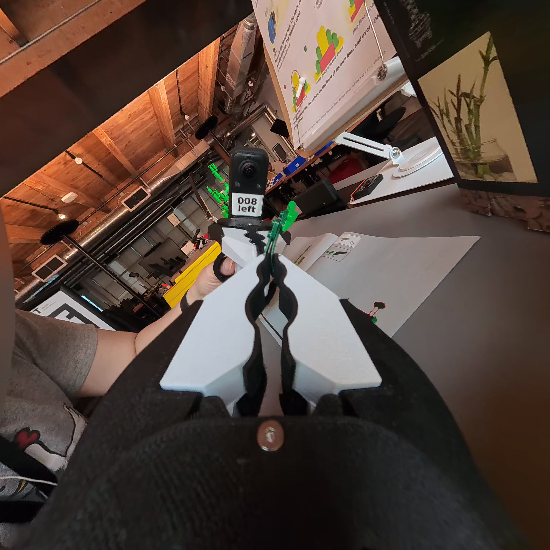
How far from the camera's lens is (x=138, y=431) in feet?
0.18

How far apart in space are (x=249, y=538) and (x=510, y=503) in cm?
10.6

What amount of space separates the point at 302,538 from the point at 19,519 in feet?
1.21

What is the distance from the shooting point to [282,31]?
354 millimetres

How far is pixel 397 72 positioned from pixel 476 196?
143 mm

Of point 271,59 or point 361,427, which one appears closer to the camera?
point 361,427

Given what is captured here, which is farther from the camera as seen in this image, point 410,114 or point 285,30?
point 410,114

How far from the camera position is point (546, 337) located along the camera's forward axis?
109 millimetres

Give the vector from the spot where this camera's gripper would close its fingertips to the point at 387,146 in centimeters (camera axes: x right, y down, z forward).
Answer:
(20.9, -22.4, 27.2)

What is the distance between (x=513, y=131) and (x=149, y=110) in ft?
20.64

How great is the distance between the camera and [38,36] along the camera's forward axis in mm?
2161

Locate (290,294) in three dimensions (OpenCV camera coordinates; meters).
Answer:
(0.007, 0.009, 0.099)

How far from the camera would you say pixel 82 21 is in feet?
7.38

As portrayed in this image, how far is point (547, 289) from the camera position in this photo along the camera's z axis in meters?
0.12

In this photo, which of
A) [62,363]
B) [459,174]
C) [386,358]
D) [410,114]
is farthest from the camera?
[410,114]

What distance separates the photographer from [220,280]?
24.9 centimetres

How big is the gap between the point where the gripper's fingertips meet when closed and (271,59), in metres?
0.45

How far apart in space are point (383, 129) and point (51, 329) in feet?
10.31

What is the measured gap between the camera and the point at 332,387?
2.52 inches

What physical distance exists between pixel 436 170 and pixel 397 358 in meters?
0.34

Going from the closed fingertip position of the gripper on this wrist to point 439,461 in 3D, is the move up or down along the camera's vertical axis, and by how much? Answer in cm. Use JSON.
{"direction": "down", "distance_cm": 5.3}

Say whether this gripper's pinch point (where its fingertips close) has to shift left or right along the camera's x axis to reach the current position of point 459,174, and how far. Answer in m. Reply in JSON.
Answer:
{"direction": "right", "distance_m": 0.154}

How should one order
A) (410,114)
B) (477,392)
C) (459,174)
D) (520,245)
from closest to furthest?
(477,392), (520,245), (459,174), (410,114)

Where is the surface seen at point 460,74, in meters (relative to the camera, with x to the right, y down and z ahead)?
(0.108, -0.117, 0.135)

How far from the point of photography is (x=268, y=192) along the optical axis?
393.8 centimetres

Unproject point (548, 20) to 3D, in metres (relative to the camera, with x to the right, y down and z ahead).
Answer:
(0.106, -0.099, 0.090)

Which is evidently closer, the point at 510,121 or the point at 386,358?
the point at 386,358
